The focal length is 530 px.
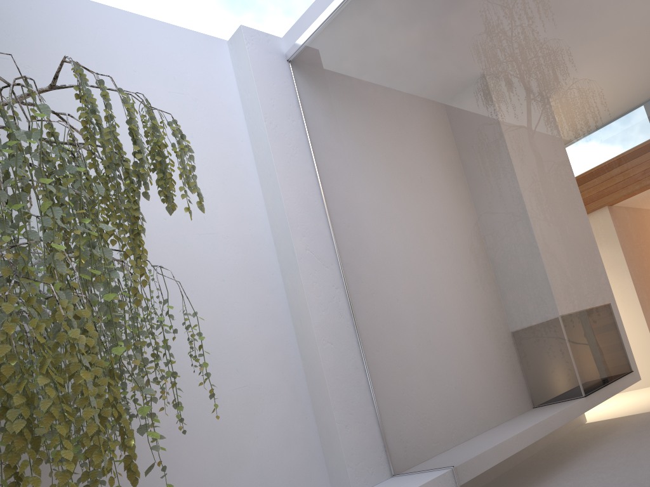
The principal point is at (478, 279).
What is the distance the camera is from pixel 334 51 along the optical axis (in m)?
3.27

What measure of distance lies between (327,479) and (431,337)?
103 centimetres

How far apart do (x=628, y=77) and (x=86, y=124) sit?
1881 mm

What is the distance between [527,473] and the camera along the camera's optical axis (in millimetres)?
2570

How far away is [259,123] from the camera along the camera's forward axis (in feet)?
10.8

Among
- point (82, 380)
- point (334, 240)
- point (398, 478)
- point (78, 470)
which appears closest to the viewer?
point (82, 380)

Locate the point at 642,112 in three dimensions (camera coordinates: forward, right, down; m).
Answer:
(2.14, 0.65, -0.67)

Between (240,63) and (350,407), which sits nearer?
(350,407)

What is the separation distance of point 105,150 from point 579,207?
5.69 ft

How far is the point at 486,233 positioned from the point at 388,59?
1.20 m

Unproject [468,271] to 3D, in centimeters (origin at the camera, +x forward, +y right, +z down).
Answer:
(272, -4, -4)

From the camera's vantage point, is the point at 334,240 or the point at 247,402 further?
the point at 334,240

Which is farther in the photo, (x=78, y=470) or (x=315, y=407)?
(x=315, y=407)

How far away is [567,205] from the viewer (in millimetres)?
2359

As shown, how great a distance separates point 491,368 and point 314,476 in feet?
4.01

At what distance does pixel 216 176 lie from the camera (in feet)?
10.2

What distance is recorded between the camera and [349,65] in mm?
3193

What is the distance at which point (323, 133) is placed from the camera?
3.38 metres

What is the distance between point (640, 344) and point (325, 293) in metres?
1.89

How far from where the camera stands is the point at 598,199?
2269 mm

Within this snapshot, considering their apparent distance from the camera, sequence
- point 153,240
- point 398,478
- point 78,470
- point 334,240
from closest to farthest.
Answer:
point 78,470, point 153,240, point 398,478, point 334,240

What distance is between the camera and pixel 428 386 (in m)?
2.94

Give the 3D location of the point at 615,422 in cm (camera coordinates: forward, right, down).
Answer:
(228, 61, 61)
